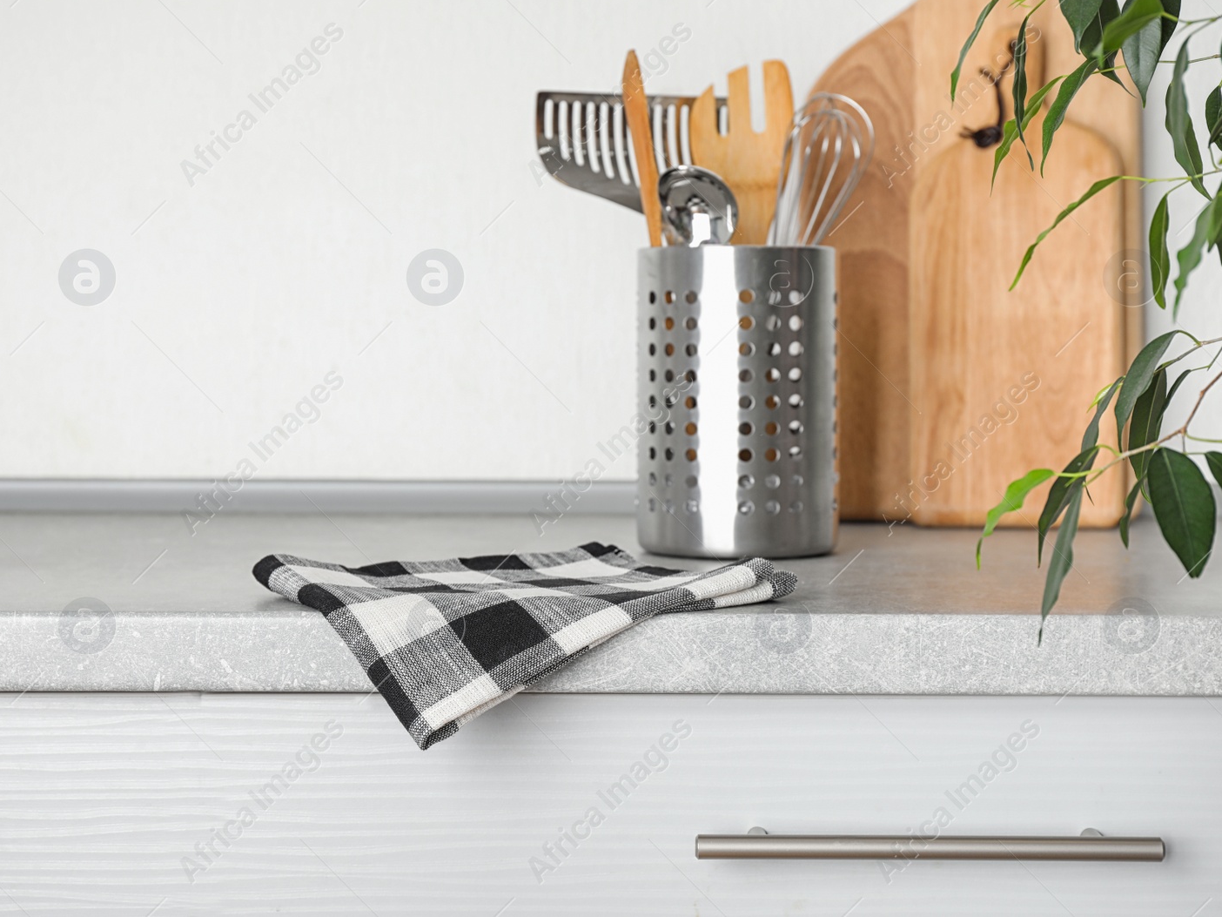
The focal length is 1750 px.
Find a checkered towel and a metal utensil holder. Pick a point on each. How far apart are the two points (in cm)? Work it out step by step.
Checkered towel: pixel (495, 617), depth ≈ 78.6 cm
Metal utensil holder: pixel (737, 401), depth ≈ 95.9 cm
Gap in the image plane ≈ 15.9 cm
Depth gap = 95.9 − 78.6 = 17.3 cm
Total distance = √(gap in the image plane² + depth gap²) = √(15.9² + 17.3²) = 23.5 cm
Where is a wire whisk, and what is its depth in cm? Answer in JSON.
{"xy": [821, 168], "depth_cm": 110.6}
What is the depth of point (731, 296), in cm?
95.7
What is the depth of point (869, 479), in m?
1.13
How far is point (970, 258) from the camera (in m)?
1.11
